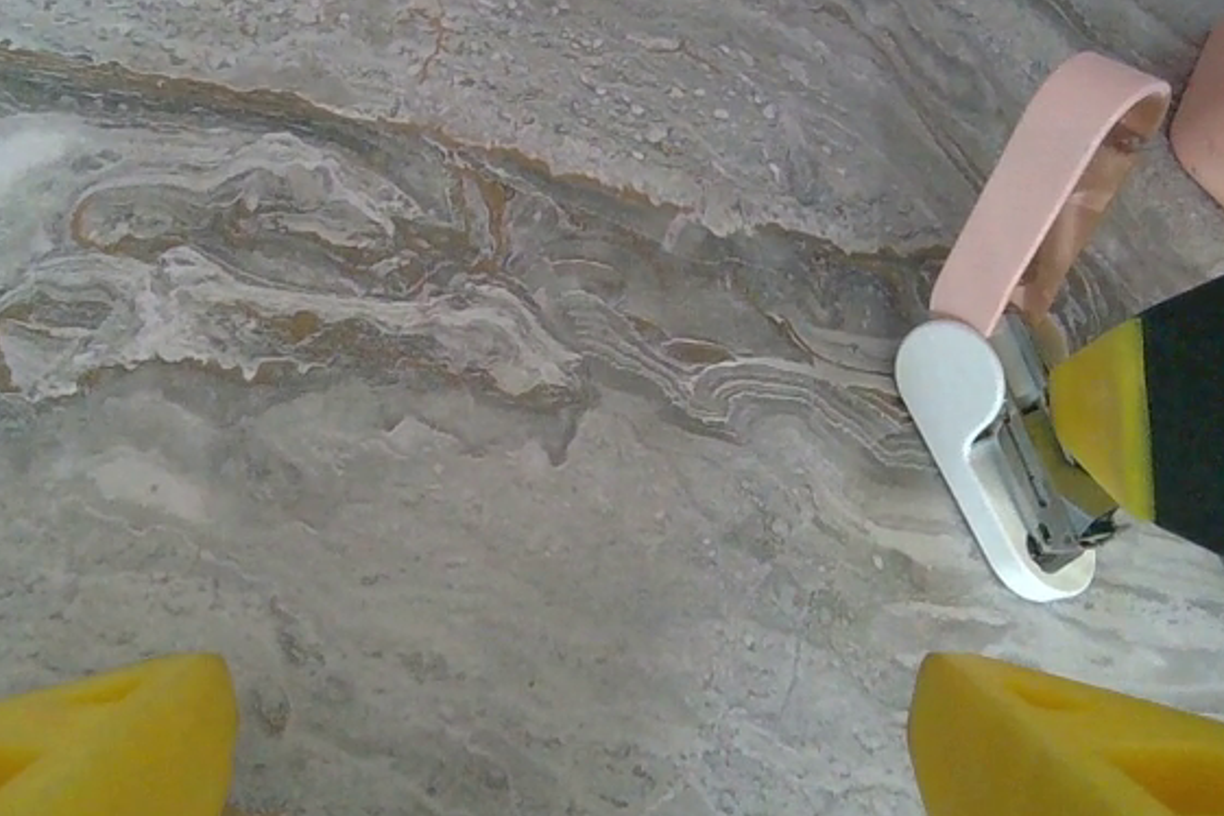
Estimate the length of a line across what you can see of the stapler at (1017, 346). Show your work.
Real size ≈ 10.2 cm
Endpoints: (990, 566), (1052, 75)
Size in the image = √((1052 - 990)² + (566 - 75)²) = 495 px
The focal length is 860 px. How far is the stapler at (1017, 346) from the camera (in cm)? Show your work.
Distance = focal length × real size / size in the image = 860 × 10.2 / 495 = 17.7 cm
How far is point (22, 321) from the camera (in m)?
0.132
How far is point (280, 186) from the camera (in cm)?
15.8
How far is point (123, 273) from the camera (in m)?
0.141
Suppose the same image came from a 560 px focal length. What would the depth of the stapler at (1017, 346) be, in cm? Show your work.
Distance = focal length × real size / size in the image = 560 × 10.2 / 495 = 11.5 cm
